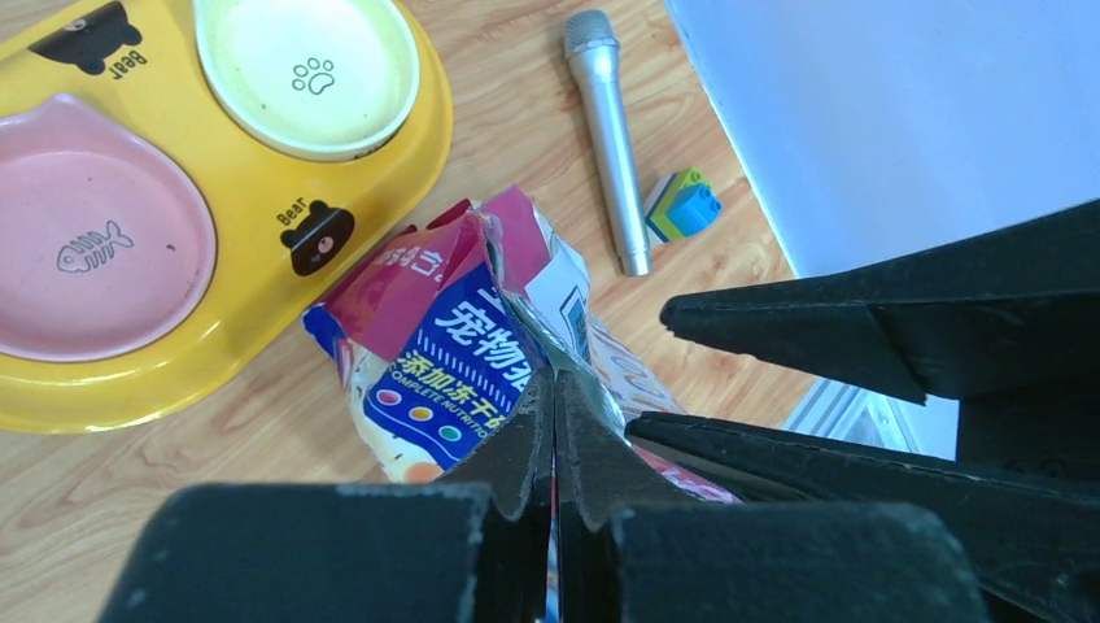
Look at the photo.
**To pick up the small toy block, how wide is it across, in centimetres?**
6.6 cm

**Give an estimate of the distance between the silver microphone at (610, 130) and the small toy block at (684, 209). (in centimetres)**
9.5 cm

